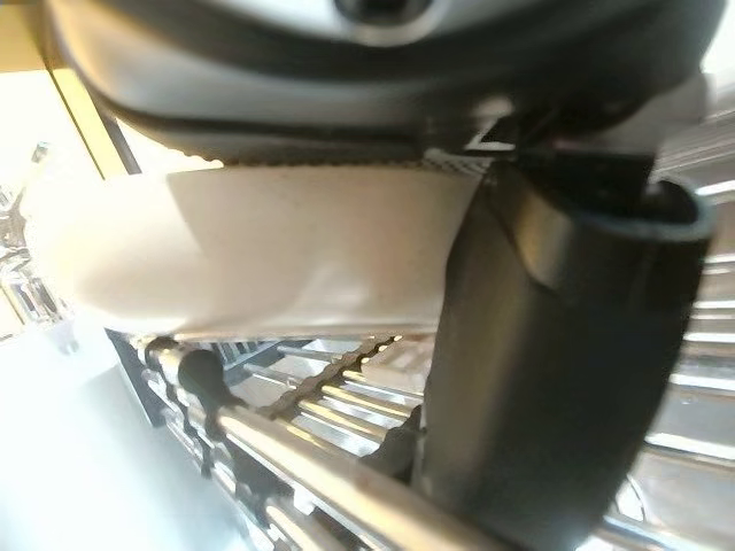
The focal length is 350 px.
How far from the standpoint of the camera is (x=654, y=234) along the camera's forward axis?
0.154ft

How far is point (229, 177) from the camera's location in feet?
0.242

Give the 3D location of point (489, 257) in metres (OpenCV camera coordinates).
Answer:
(0.017, -0.006, 0.056)

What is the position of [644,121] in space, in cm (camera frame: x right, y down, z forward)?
(4.0, -2.6, 5.3)

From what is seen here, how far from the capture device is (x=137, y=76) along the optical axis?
0.172ft

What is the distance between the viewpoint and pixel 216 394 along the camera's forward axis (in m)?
0.108

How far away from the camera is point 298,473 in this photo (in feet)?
0.268

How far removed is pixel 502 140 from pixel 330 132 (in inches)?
1.17

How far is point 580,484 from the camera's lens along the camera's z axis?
0.198 ft

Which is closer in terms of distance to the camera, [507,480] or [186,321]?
[507,480]

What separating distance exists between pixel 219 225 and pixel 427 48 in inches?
2.06

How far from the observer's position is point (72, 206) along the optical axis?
7.5cm

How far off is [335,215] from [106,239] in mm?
50

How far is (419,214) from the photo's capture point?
0.072m

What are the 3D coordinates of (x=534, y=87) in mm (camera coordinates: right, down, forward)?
(22, -30, 52)

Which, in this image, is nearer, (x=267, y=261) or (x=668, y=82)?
(x=668, y=82)

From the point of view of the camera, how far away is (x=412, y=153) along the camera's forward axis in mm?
66

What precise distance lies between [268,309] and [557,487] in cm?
6.7

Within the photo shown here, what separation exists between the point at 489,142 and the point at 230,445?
10.3 cm
